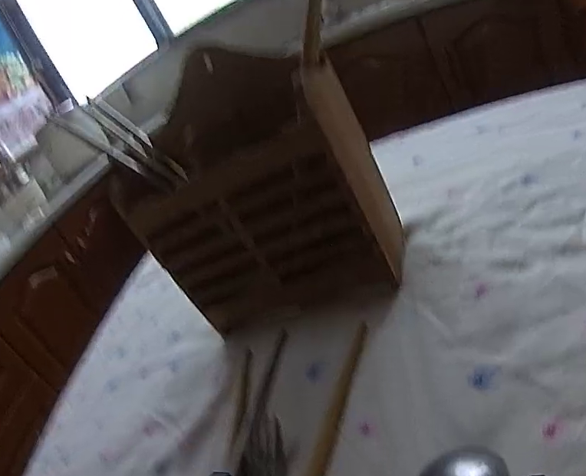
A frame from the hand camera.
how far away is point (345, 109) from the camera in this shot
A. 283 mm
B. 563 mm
A
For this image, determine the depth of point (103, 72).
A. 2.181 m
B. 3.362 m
A
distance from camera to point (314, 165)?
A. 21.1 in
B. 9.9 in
B
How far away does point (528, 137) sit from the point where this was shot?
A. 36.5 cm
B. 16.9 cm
A
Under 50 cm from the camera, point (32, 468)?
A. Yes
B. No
A
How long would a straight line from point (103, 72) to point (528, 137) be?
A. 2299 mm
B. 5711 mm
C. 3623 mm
A
